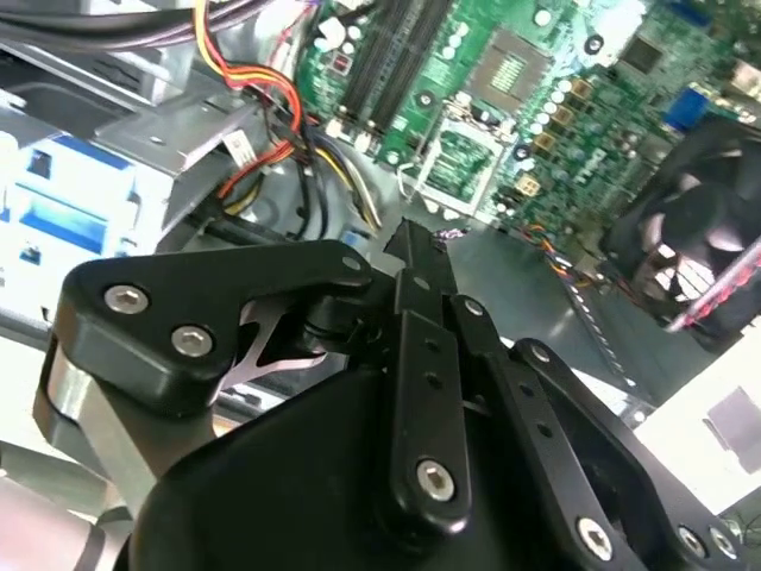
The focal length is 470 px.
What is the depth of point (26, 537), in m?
0.400
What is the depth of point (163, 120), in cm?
21.9
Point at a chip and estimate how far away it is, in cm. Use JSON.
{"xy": [643, 56], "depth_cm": 28.2}
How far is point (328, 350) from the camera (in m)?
0.110
